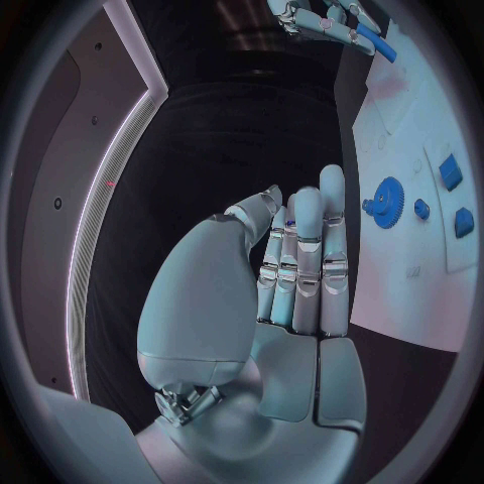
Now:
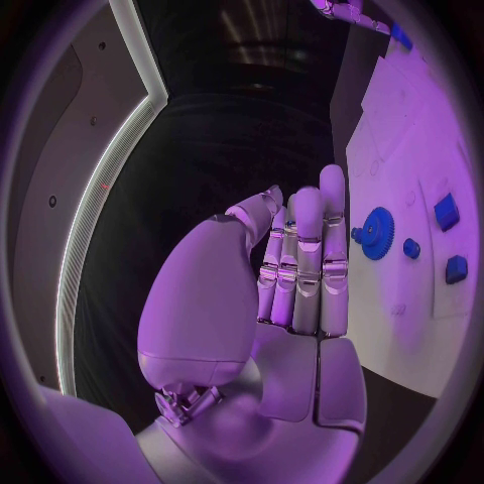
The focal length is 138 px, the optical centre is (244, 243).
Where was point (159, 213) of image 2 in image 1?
[166, 204]
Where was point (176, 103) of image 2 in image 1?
[177, 95]
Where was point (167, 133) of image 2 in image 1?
[170, 126]
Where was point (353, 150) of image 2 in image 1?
[360, 127]
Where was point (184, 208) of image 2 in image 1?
[190, 197]
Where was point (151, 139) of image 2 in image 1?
[154, 133]
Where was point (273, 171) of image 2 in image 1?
[279, 156]
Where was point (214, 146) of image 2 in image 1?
[218, 134]
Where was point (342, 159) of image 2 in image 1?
[349, 138]
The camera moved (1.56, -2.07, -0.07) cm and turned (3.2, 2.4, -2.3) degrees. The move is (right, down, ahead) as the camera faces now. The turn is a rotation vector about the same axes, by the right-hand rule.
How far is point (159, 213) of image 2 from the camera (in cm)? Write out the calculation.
Same point in image 1: (166, 204)
Lens distortion: too large to triangulate
Depth ≈ 72.8 cm
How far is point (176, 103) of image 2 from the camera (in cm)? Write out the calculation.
Same point in image 1: (177, 95)
Lens distortion: too large to triangulate
Depth ≈ 103.4 cm
